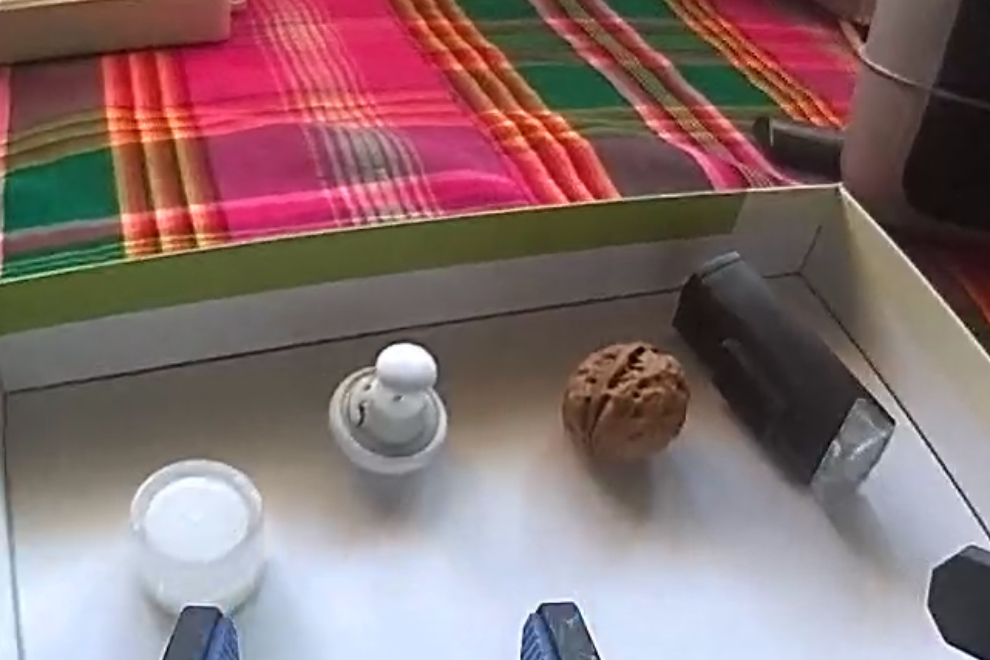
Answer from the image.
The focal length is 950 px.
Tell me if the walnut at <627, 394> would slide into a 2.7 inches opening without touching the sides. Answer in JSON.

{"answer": true}

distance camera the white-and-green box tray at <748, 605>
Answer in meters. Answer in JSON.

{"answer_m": 0.197}

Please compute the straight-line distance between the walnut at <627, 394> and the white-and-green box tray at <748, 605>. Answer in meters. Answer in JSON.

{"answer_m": 0.055}

